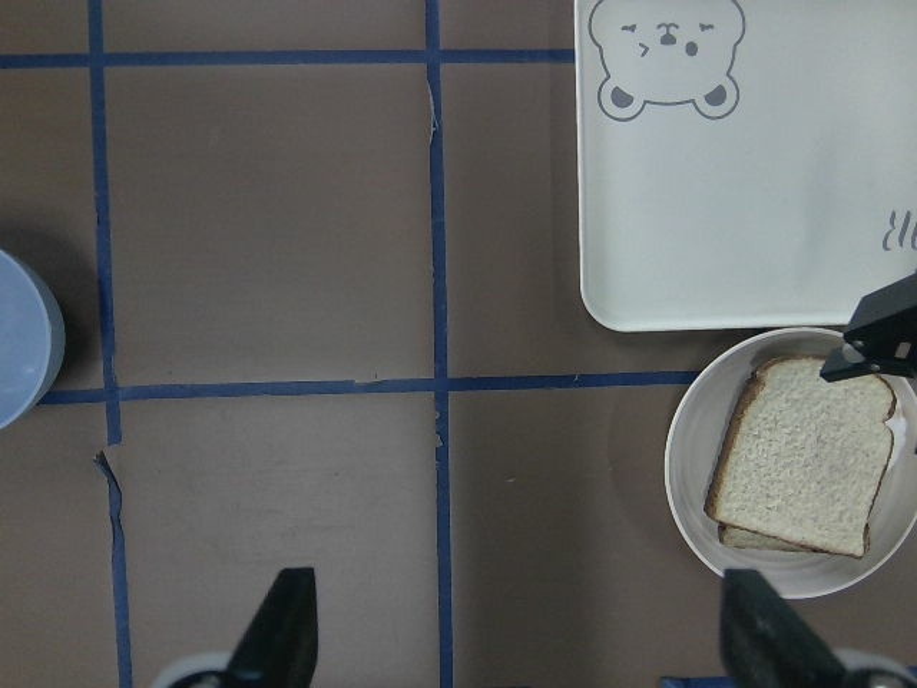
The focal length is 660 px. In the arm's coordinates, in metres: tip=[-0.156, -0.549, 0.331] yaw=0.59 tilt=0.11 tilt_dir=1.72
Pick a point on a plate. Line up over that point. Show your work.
Plate: pixel (800, 574)
Going straight down, the gripper lands at: (461, 419)
Offset right in the image ≈ 0.252 m
Offset up in the image ≈ -0.122 m
Image right, in the arm's axes = (cos(yaw), sin(yaw)) = (cos(0.59), sin(0.59)) = (0.831, 0.556)
Image up, in the arm's axes = (-sin(yaw), cos(yaw)) = (-0.556, 0.831)
Move = offset right × image right + offset up × image up = 0.252 × (0.831, 0.556) + (-0.122) × (-0.556, 0.831) = (0.277, 0.039) m
Goal = tip + move = (-0.156, -0.549) + (0.277, 0.039) = (0.121, -0.510) m
Length of the move = √(0.277² + 0.039²) = 0.280 m
Lined up to begin with (within 0.02 m)? 0.280 ≥ 0.02, so no
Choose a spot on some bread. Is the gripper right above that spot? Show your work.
Bread: pixel (807, 443)
Going straight down, the gripper lands at: (461, 419)
Offset right in the image ≈ 0.244 m
Offset up in the image ≈ -0.019 m
Image right, in the arm's axes = (cos(yaw), sin(yaw)) = (cos(0.59), sin(0.59)) = (0.831, 0.556)
Image up, in the arm's axes = (-sin(yaw), cos(yaw)) = (-0.556, 0.831)
Move = offset right × image right + offset up × image up = 0.244 × (0.831, 0.556) + (-0.019) × (-0.556, 0.831) = (0.213, 0.120) m
Goal = tip + move = (-0.156, -0.549) + (0.213, 0.120) = (0.057, -0.429) m
Length of the move = √(0.213² + 0.120²) = 0.244 m
Lined up (within 0.02 m)? 0.244 ≥ 0.02, so no
